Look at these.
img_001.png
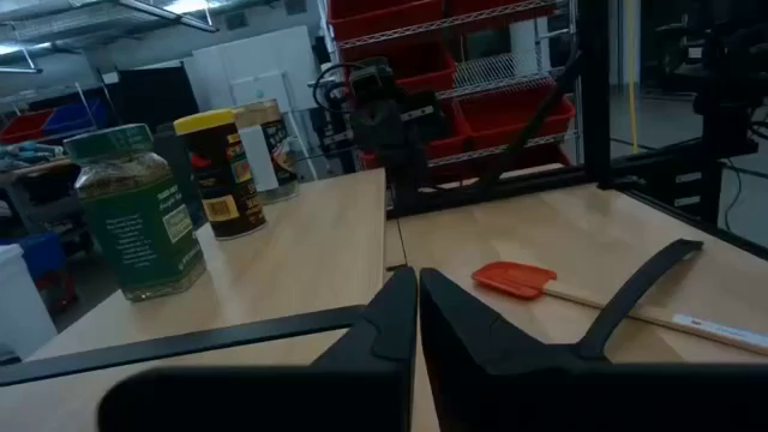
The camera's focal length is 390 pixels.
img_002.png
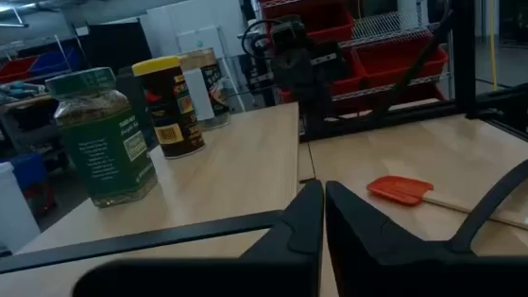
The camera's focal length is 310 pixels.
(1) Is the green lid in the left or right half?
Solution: left
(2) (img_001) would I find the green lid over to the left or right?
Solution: left
